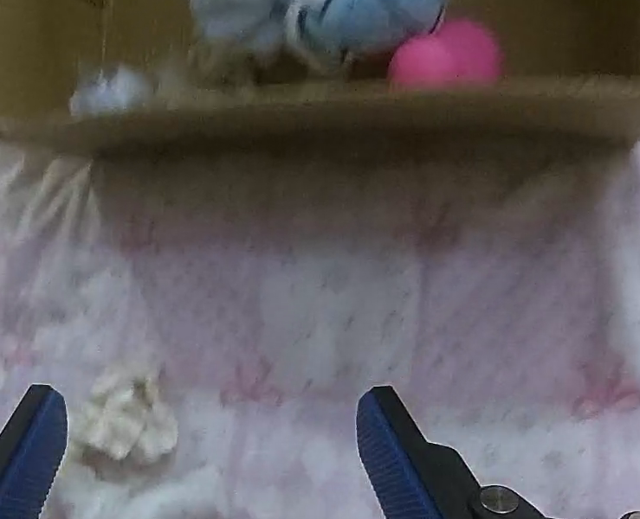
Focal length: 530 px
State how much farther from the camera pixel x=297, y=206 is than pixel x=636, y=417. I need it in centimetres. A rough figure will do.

I'd say 7 cm.

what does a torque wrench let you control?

how tightly a bolt gets turned

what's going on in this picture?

a gripper with two blue-padded fingers is over a pale pink patterned fabric with a crumpled off-white item on it, and an open cardboard box at the top holds a bright pink round thing and some bluish items.

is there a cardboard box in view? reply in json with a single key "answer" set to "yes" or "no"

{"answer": "yes"}

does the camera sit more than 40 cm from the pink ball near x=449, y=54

no

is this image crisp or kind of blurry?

it's kind of blurry, with soft edges and not much fine detail.

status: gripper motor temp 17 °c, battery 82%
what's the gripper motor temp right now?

the gripper motor temp is 17 °c.

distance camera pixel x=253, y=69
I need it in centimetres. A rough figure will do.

The depth is 24 cm.

